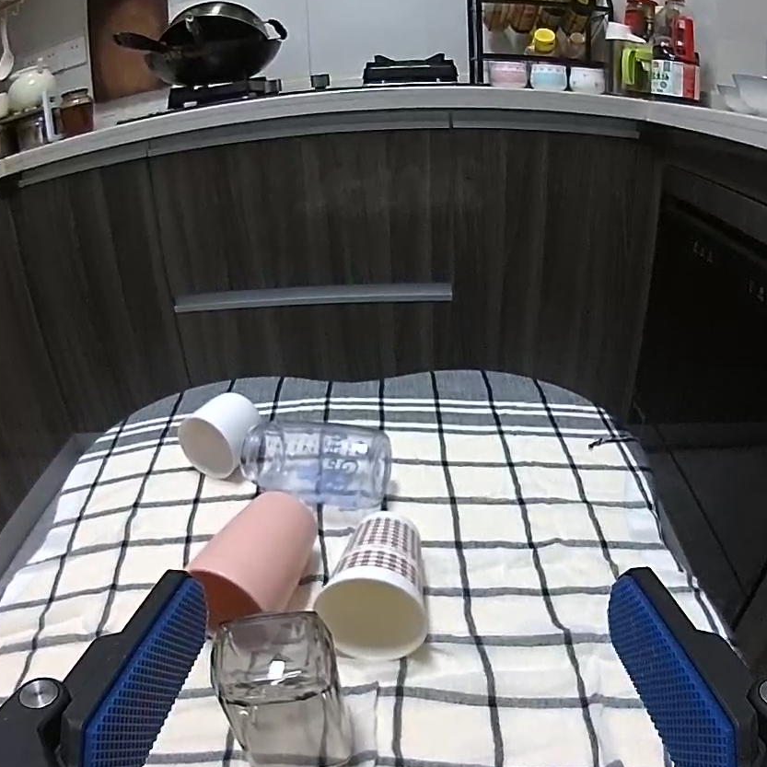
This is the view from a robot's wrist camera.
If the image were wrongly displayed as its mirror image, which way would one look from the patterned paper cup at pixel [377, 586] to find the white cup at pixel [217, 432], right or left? right
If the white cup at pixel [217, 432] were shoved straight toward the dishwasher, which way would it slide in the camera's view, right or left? right
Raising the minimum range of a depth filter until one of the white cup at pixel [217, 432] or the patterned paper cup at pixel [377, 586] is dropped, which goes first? the patterned paper cup
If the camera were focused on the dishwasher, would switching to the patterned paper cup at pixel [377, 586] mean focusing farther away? no
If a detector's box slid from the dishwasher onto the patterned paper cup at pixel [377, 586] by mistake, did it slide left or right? left
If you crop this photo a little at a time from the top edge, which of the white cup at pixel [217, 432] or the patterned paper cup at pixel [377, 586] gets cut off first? the white cup
